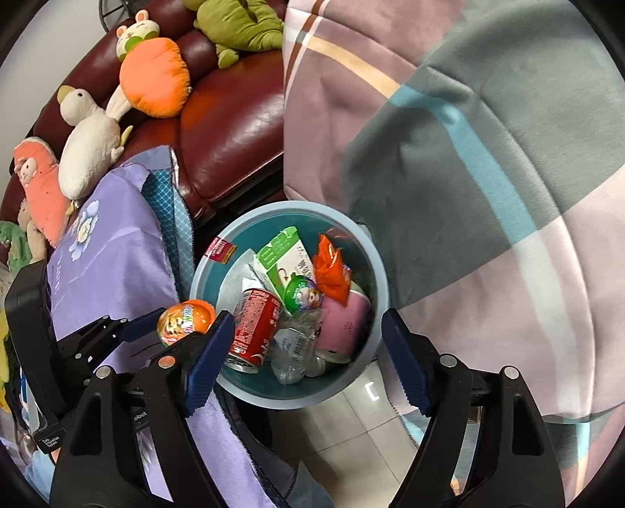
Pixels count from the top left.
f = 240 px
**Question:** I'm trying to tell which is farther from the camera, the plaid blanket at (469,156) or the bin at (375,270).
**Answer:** The bin

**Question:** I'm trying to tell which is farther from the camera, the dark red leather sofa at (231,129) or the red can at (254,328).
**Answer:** The dark red leather sofa

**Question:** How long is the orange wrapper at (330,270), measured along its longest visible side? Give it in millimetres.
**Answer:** About 85 mm

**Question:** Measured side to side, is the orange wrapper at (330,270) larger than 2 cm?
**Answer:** Yes

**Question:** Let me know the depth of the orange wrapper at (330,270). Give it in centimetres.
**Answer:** About 27.6 cm

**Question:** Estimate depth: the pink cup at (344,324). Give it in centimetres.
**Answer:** About 28.7 cm

